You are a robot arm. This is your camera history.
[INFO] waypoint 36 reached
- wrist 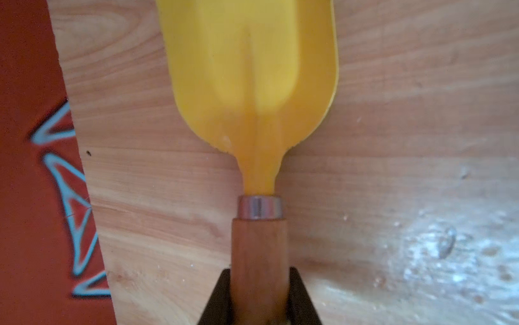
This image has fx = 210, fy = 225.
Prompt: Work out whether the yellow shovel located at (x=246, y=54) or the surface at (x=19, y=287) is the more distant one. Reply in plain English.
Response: The surface at (x=19, y=287), I'd say.

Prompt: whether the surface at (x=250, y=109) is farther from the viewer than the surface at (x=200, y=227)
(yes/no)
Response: no

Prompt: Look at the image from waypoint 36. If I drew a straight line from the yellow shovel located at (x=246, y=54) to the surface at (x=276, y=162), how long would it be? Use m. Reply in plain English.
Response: I get 0.045 m.

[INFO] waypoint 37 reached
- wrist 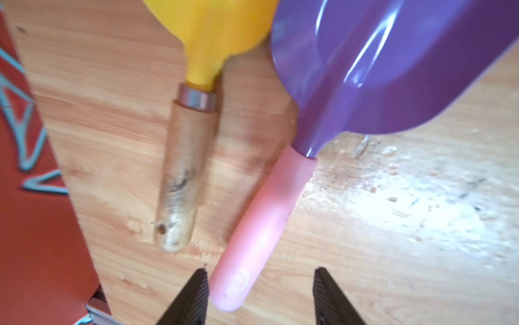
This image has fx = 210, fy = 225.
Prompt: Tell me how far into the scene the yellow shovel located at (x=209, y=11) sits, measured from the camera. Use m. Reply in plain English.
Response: 0.092 m or so.

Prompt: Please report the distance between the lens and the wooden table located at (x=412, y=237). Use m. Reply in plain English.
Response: About 0.114 m.

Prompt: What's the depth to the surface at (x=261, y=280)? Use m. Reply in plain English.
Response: About 0.161 m.

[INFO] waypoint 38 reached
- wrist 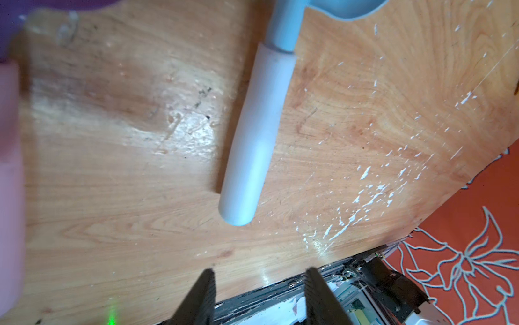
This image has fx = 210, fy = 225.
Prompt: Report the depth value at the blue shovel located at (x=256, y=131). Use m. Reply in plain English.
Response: Roughly 0.106 m.

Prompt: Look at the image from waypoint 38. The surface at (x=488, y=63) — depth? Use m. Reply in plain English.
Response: 0.217 m, roughly.

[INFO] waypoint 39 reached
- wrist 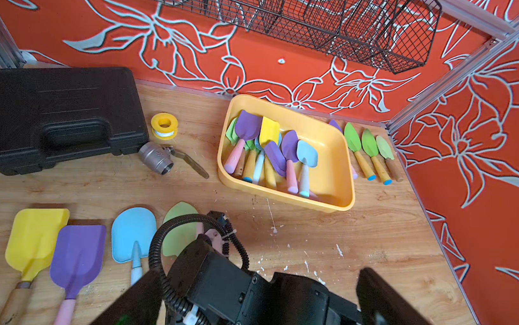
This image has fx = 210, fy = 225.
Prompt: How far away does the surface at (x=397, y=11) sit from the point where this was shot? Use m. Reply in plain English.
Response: Approximately 0.503 m.

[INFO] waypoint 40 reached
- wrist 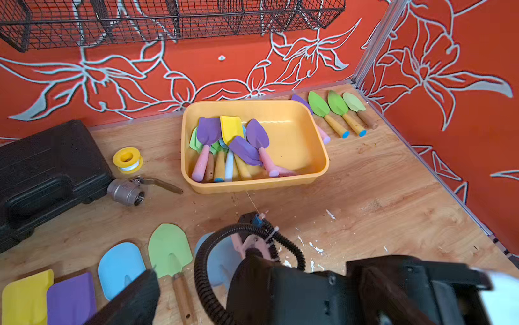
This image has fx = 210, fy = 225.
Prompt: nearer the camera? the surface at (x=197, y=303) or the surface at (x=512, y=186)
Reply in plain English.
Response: The surface at (x=197, y=303) is nearer.

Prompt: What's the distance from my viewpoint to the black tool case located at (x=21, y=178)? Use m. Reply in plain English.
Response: It's 0.409 m away.

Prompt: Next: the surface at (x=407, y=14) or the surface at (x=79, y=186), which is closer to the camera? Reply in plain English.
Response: I'd say the surface at (x=79, y=186).

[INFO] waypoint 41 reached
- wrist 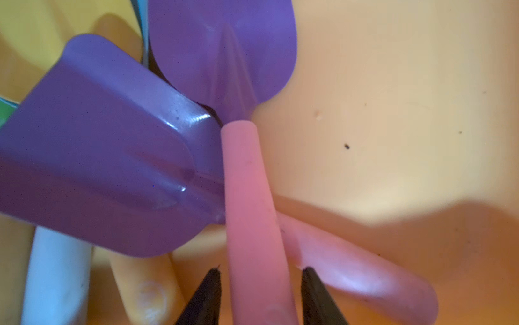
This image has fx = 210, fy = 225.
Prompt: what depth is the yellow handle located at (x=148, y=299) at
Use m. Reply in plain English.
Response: The depth is 0.100 m.

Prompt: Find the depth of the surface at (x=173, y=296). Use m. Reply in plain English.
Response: That's 0.105 m.

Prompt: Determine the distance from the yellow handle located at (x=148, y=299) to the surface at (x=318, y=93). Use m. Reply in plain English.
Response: Best guess: 0.127 m.

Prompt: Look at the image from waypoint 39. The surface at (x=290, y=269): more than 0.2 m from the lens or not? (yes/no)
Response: yes

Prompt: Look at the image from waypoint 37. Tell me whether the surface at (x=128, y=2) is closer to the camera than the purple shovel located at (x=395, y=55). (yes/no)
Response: no

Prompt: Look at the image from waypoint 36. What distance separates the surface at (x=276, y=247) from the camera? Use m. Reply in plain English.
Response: About 0.078 m.

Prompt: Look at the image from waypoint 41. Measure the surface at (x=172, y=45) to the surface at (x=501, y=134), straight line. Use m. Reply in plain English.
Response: Estimated: 0.180 m.

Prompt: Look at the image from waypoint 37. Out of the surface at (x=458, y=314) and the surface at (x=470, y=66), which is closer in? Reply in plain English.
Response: That would be the surface at (x=470, y=66).

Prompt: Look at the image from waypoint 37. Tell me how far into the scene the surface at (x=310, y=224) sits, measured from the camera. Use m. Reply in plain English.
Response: It's about 0.128 m away.

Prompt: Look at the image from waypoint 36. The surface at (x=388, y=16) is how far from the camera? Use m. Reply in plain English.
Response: It's 0.073 m away.

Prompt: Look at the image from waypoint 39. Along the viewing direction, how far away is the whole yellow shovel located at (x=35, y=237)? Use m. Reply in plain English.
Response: Around 0.341 m.

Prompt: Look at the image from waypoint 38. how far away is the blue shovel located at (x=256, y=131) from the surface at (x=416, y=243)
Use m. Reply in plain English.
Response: It comes to 0.937 m.

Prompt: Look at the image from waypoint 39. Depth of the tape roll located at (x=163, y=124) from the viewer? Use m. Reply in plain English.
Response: I'd estimate 0.520 m.

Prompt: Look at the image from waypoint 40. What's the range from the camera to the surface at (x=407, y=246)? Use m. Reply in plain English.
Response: I'd estimate 0.518 m.

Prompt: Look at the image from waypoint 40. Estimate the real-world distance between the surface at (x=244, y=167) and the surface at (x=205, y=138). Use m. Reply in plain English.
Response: Close to 0.130 m.

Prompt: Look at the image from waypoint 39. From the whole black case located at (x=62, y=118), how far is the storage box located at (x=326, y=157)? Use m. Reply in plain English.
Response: I'd say 0.630 m.

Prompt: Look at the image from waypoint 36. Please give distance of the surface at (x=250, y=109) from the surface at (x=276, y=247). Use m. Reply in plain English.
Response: Somewhere around 0.053 m.

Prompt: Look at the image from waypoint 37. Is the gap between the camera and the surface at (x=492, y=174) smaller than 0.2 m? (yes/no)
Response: yes

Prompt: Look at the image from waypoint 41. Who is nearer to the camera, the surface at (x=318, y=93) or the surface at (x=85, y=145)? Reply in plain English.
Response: Pretty sure it's the surface at (x=85, y=145).

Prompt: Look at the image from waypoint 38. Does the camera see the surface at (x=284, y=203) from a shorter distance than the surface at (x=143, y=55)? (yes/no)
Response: no

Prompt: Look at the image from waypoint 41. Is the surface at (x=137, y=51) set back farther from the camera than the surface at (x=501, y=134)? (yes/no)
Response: no

